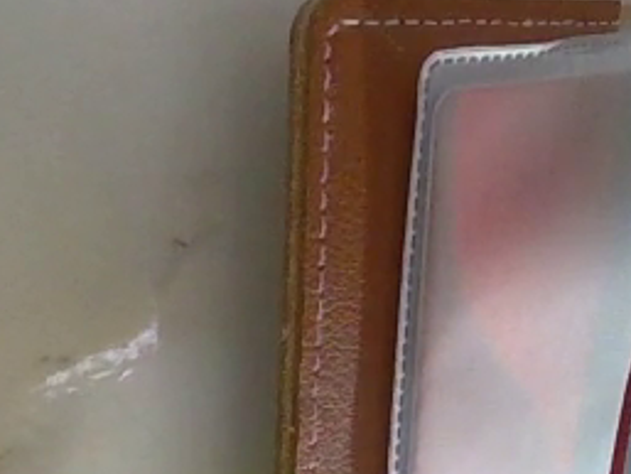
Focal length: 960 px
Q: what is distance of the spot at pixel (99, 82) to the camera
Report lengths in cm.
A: 9.5
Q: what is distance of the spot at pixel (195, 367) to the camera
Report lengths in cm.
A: 11.1
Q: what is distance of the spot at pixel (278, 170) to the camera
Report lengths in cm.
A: 11.0
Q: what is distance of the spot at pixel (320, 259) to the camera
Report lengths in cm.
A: 9.7
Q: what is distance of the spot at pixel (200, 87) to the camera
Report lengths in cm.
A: 10.2
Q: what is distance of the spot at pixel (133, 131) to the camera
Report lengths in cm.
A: 9.8
